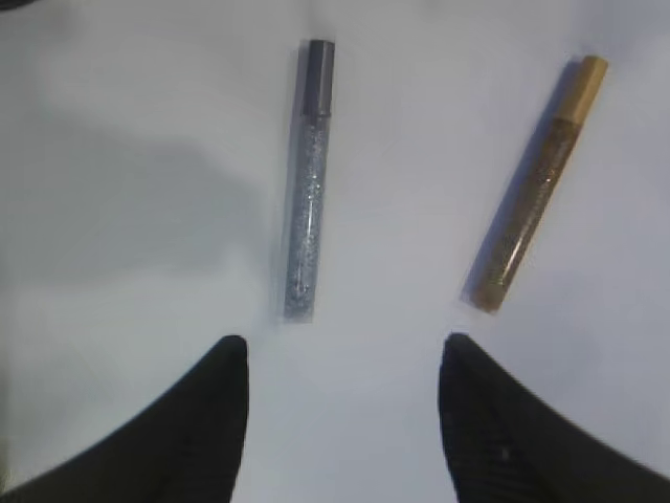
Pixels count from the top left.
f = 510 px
**Question:** Give me the side offset to the silver pen at 310,178, measured from the fingertips.
**Answer:** 1.5 cm to the left

**Question:** What is the depth gap between the gripper fingertips and the gold pen at 537,183, along the approach direction only?
**Answer:** Approximately 13.2 cm

**Question:** Depth to the silver pen at 310,178, please.
**Answer:** Approximately 23.3 cm

**Question:** Alignment to the gold pen at 537,183, two components please: lateral and vertical.
**Answer:** 9.1 cm to the right, 0.8 cm up

**Question:** Seen from my wrist camera, is the silver pen at 310,178 above or below my line, and how far?
**Answer:** 1.3 cm up

